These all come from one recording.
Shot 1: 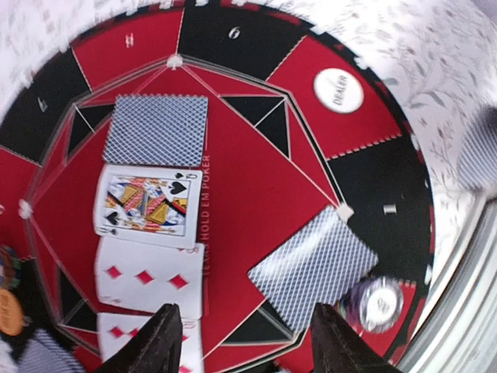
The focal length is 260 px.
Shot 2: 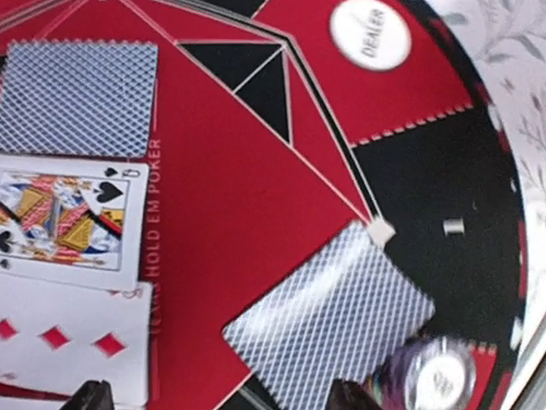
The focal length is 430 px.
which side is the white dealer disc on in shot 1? right
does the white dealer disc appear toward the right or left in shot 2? right
